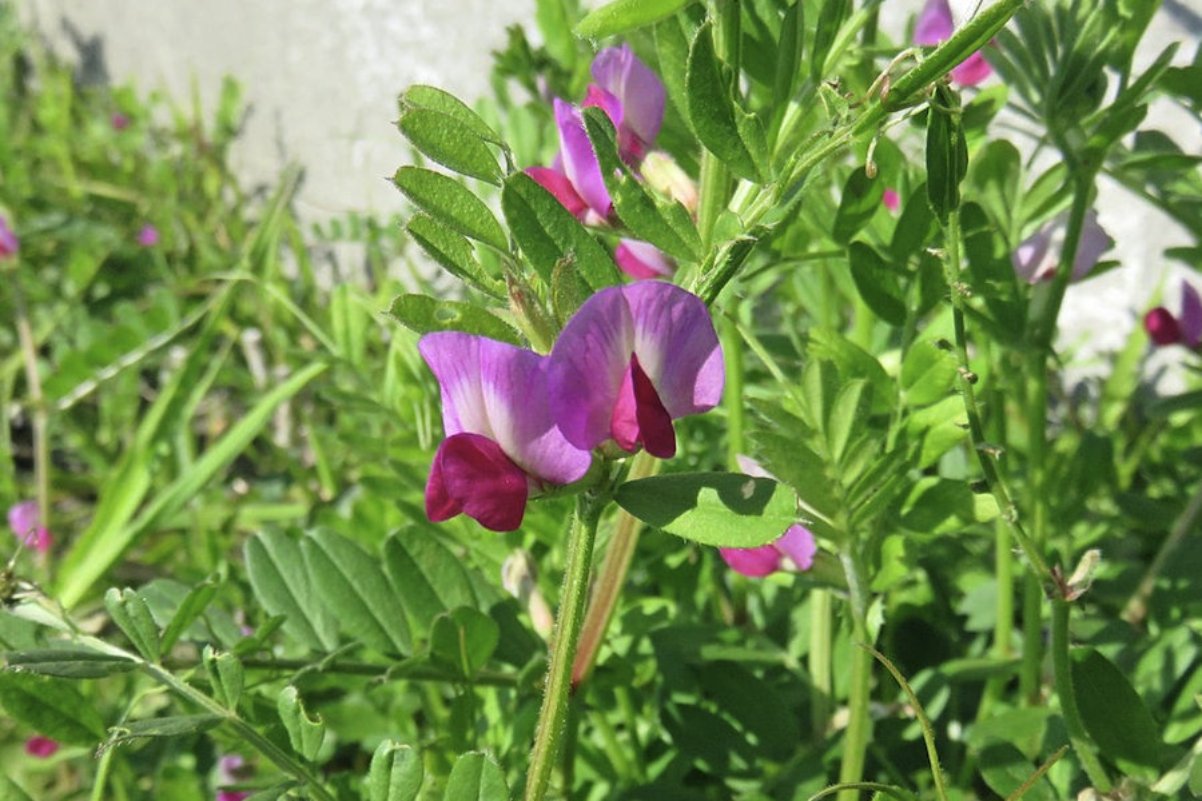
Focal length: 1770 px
**What's the span of the magenta flower seen at 493,430 along its longest direction, in centimetres? Digits only.**
2

**Roughly how long would you say the flower cluster seen at 568,399 is, in centimetres? Digits only.**
4

**Need the green leaf seen at 712,506's length. (Unit: centimetres) Digits only.**
2

**Can you estimate how far the green stem seen at 1071,698 is from the pointed leaflet seen at 723,112, in centimetres? Digits only.**
9

